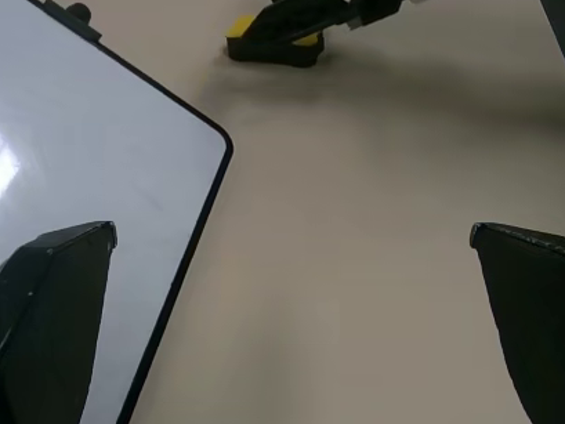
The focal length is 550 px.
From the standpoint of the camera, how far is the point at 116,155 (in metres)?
0.23

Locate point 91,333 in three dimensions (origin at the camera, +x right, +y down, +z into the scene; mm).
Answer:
(-31, 20, 88)

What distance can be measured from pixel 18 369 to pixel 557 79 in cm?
38.7

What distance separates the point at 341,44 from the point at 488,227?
1.092 feet

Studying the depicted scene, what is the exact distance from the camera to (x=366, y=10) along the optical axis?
1.061ft

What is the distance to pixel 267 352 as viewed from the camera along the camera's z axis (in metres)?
0.24

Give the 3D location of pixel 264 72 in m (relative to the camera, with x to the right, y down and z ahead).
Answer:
(-0.013, -0.102, 0.394)

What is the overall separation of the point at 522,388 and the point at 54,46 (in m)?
0.22

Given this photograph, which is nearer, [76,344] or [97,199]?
[76,344]

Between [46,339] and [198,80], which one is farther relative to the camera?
[198,80]

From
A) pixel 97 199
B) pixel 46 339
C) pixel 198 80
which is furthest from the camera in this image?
pixel 198 80

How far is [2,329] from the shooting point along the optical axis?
6.1cm

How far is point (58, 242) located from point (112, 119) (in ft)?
0.55

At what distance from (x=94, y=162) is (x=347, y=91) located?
206mm

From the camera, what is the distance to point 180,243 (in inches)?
9.16

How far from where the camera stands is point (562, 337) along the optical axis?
7.7cm

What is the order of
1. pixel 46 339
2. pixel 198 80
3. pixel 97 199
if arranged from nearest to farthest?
1. pixel 46 339
2. pixel 97 199
3. pixel 198 80

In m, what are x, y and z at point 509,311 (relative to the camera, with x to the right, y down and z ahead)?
(0.038, 0.017, 0.093)

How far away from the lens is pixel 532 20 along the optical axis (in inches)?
16.20

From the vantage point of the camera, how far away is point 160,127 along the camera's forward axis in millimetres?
252

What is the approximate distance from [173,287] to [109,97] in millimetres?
91

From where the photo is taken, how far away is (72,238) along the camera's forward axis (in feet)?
0.27
